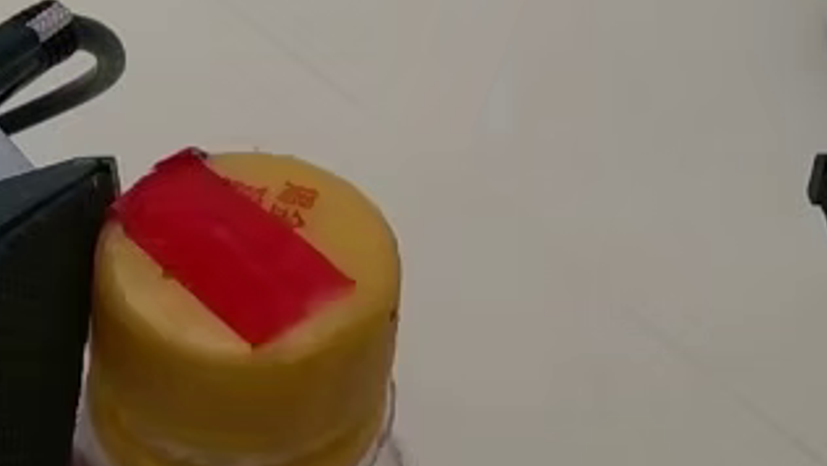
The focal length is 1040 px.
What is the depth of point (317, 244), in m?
0.093
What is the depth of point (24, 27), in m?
0.145
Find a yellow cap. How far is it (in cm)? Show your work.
Location: (223, 425)
Edges: (94, 324), (392, 344)
Apparent size = √((392 - 94)² + (344 - 324)²) = 299 px
Real size ≈ 2.6 cm
Depth = focal length · real size / apparent size = 1040 · 2.6 / 299 = 9.0 cm
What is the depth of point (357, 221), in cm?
9.6
